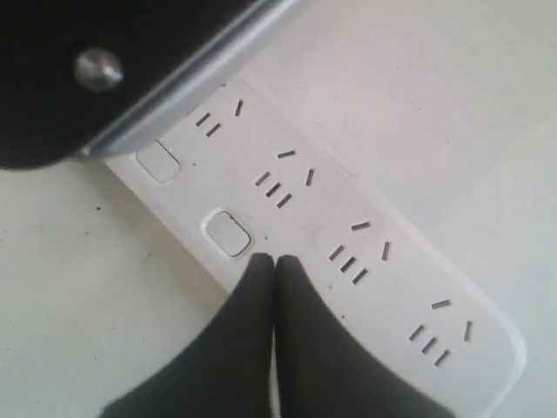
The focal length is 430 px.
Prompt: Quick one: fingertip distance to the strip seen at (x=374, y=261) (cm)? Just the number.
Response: 7.7

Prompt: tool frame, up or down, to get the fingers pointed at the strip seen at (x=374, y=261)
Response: down

